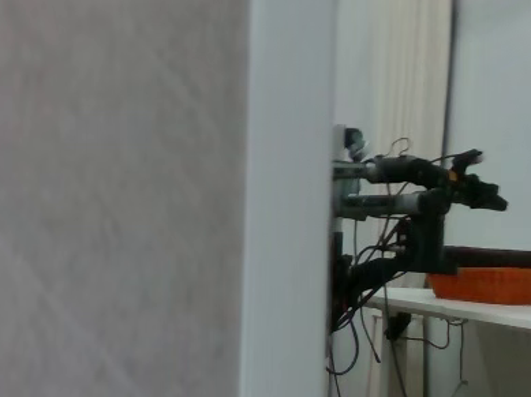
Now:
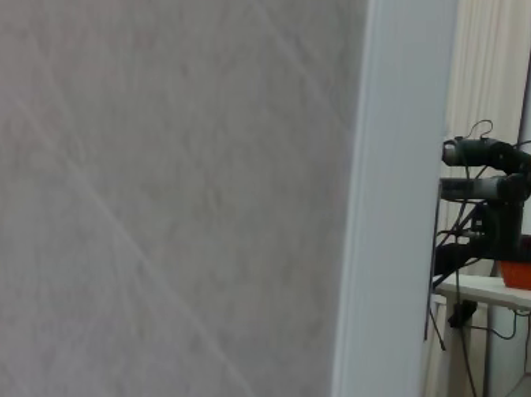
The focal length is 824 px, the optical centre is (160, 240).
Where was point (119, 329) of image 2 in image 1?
[22, 363]
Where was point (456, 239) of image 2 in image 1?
[382, 254]
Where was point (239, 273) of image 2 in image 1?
[140, 301]
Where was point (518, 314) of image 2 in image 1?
[450, 324]
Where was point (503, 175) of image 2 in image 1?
[423, 190]
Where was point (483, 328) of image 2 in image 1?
[420, 339]
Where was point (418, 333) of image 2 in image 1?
[315, 350]
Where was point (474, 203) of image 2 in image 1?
[397, 219]
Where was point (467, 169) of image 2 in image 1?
[388, 186]
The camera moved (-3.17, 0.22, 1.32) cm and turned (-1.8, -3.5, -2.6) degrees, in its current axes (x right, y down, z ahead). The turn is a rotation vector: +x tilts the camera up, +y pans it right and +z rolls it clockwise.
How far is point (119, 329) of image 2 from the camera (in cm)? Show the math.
Same point in image 1: (22, 363)
Lens distortion: small
With the camera's turn undone = (22, 363) rotated by (1.8, 3.5, 2.6) degrees = (69, 331)
Parallax in x = 69 - 119 = -50 px
Pixels from centre = 69 - 160 = -91 px
Depth = (focal length * move right - pixels from centre * move ahead) / parallax = (824 * (-3.17) - (-91) * 1.32) / (-50) = (-2612.08 - (-120.12)) / (-50) = -2491.96 / (-50) = 49.8 cm
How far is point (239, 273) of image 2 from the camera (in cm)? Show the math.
Same point in image 1: (140, 301)
Lens distortion: small
With the camera's turn undone = (140, 301) rotated by (1.8, 3.5, 2.6) degrees = (188, 275)
Parallax in x = 188 - 239 = -51 px
Pixels from centre = 188 - 160 = 28 px
Depth = (focal length * move right - pixels from centre * move ahead) / parallax = (824 * (-3.17) - 28 * 1.32) / (-51) = (-2612.08 - 36.96) / (-51) = -2649.04 / (-51) = 51.9 cm
